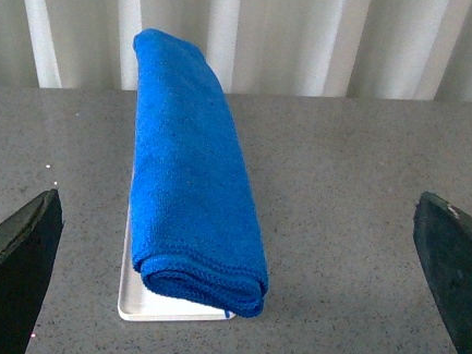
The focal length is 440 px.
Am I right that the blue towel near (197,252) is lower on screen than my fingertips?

yes

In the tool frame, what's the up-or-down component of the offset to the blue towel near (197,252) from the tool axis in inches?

down: 5.8 inches

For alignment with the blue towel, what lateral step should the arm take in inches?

left: 0.2 inches

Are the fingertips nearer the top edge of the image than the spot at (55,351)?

yes

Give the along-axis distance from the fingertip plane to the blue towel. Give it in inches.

approximately 4.8 inches

